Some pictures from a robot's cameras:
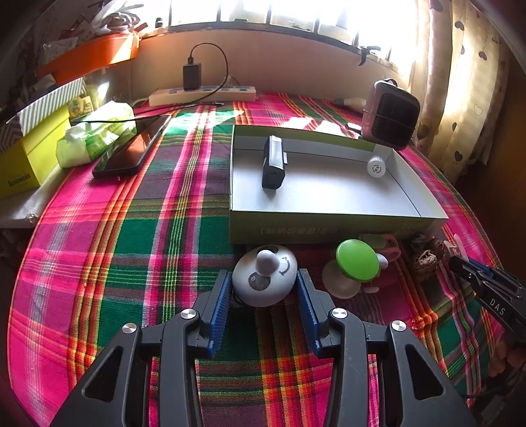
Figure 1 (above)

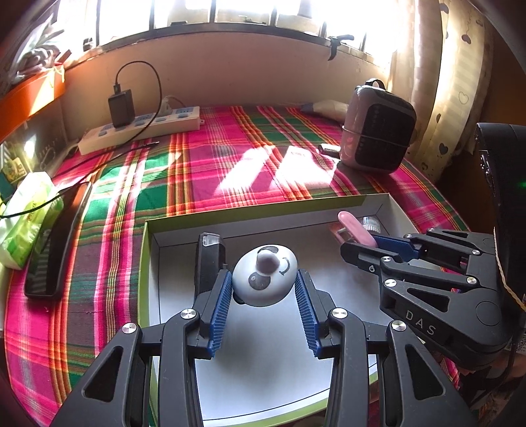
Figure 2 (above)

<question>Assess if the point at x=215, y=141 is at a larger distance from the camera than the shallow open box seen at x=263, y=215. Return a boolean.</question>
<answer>True</answer>
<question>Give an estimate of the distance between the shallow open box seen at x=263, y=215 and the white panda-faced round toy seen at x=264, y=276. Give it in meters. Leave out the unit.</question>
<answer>0.067</answer>
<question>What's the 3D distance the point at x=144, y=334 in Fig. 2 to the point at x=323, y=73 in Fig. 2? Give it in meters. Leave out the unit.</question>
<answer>0.595</answer>
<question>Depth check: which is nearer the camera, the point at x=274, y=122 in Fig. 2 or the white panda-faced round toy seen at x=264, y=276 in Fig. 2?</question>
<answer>white panda-faced round toy seen at x=264, y=276 in Fig. 2</answer>
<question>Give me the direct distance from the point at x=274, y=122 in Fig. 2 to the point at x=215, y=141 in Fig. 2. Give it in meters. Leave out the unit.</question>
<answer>0.148</answer>
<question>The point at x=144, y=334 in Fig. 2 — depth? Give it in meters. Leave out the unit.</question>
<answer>0.065</answer>
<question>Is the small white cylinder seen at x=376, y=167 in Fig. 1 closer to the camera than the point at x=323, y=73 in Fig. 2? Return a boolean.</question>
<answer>True</answer>
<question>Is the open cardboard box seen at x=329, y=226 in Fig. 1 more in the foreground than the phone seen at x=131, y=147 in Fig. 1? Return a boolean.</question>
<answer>True</answer>
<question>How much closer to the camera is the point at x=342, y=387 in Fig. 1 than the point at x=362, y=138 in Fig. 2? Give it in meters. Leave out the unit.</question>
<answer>0.194</answer>
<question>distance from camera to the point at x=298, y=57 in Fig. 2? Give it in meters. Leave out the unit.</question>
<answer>0.365</answer>
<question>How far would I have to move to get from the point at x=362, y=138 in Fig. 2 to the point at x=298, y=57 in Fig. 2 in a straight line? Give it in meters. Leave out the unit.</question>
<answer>0.322</answer>
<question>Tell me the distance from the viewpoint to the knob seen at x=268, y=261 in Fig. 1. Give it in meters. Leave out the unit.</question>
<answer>0.108</answer>
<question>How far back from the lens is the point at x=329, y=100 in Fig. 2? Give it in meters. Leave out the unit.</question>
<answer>0.425</answer>
